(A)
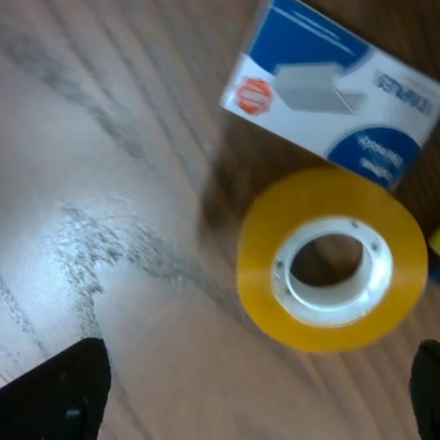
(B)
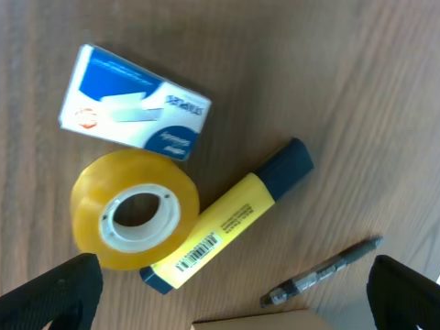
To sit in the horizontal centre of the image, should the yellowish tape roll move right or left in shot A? left
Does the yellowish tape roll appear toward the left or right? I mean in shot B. left
